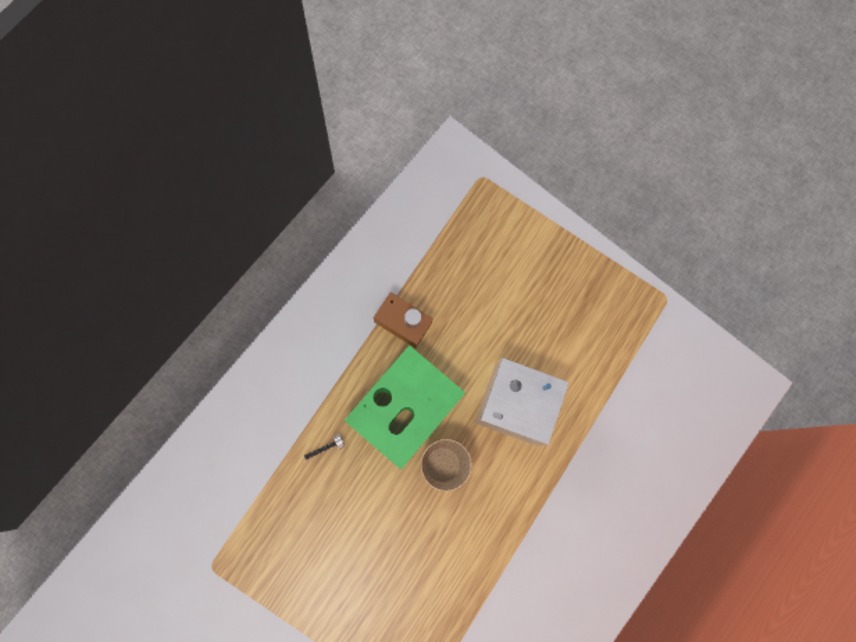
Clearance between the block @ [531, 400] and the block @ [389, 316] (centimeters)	10
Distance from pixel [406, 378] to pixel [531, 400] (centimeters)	16
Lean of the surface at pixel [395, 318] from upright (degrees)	89
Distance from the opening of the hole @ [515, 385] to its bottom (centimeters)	3
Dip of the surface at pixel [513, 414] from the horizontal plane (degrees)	0
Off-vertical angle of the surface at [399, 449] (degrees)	90
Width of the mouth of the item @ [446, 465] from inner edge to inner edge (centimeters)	6
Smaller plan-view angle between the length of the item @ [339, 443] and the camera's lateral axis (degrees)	25
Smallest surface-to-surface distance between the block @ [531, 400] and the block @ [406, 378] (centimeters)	3
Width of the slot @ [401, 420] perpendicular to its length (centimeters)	2
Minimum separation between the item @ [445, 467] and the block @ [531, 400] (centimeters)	4
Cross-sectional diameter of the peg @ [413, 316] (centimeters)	2
